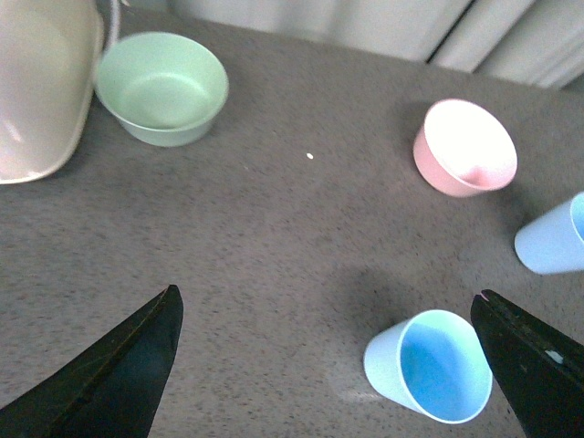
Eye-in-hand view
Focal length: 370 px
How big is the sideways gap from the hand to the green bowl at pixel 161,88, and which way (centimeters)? It comes to 14.5 cm left.
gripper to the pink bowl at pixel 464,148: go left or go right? Right for the pink bowl at pixel 464,148.
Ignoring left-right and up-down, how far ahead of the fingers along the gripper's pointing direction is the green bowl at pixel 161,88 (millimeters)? Approx. 327 mm.
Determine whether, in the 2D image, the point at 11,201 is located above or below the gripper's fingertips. The point at 11,201 appears above the gripper's fingertips in the 2D image.
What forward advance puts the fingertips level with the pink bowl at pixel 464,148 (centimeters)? Close to 35.4 cm.
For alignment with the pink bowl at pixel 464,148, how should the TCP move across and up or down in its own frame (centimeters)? Move the gripper 20.4 cm right and 7.2 cm down.
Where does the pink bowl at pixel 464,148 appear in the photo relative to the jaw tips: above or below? The pink bowl at pixel 464,148 appears above the jaw tips in the photo.
